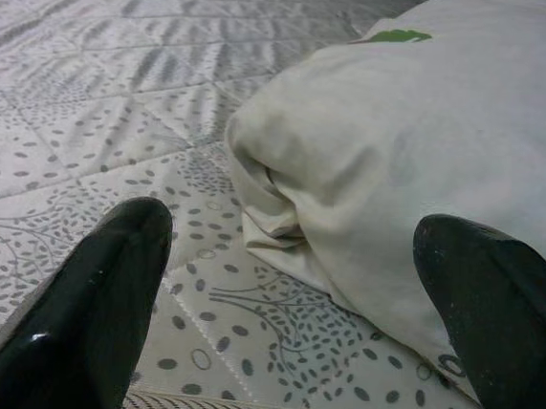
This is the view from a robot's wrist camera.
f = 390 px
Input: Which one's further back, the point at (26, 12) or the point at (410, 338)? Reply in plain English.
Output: The farther one is the point at (26, 12).
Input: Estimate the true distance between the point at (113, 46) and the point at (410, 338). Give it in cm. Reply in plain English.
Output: roughly 44.1 cm
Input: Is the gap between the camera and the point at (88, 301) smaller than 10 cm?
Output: yes
